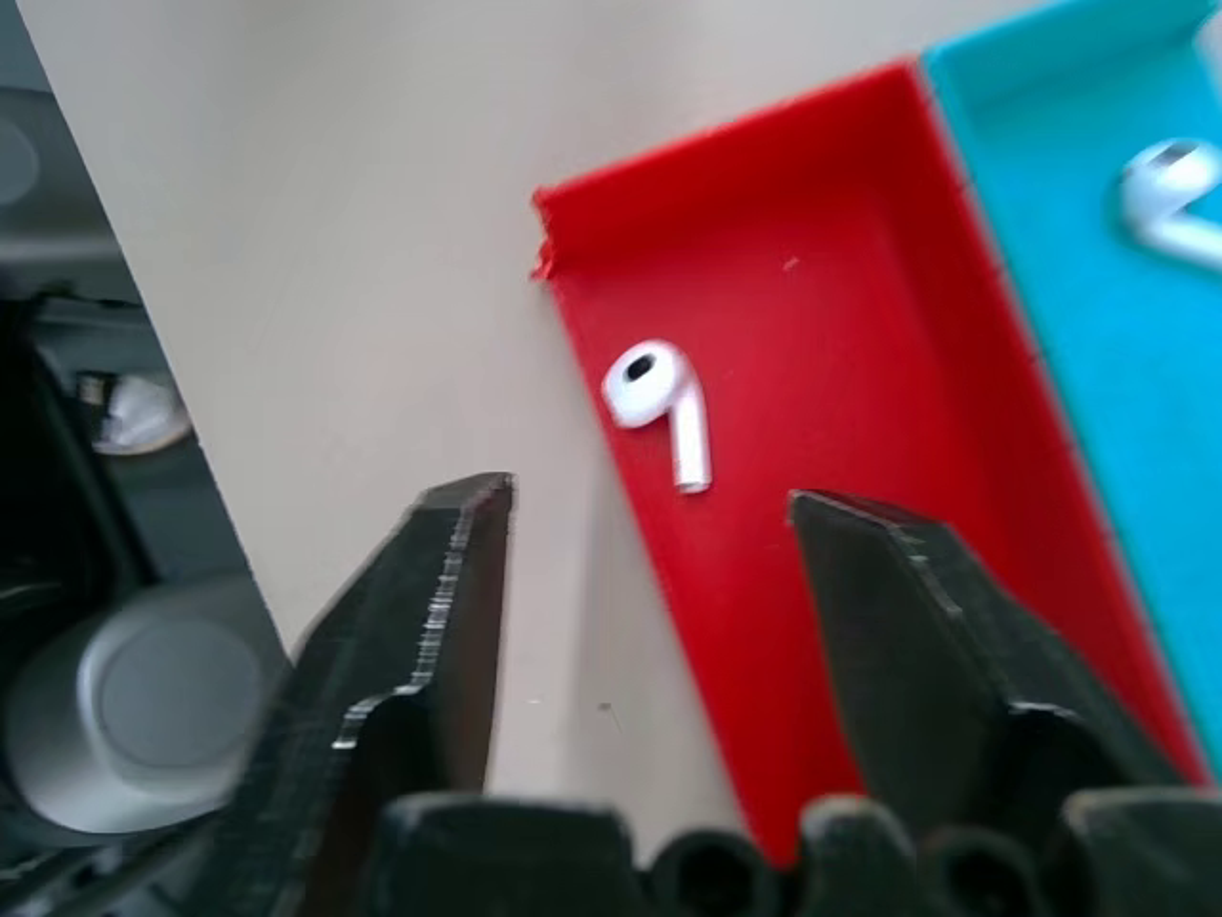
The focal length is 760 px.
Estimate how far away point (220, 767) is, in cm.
28.7
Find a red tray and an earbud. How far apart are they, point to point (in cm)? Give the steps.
Red tray: pixel (799, 243), depth ≈ 15.6 cm
Earbud: pixel (652, 383), depth ≈ 15.0 cm
Difference across the image ≈ 4.3 cm
Depth difference = 15.6 - 15.0 = 0.6 cm
Distance = √(difference across the image² + depth difference²) = √(4.3² + 0.6²) = 4.3 cm
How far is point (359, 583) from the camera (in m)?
0.071
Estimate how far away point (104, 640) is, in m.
0.274
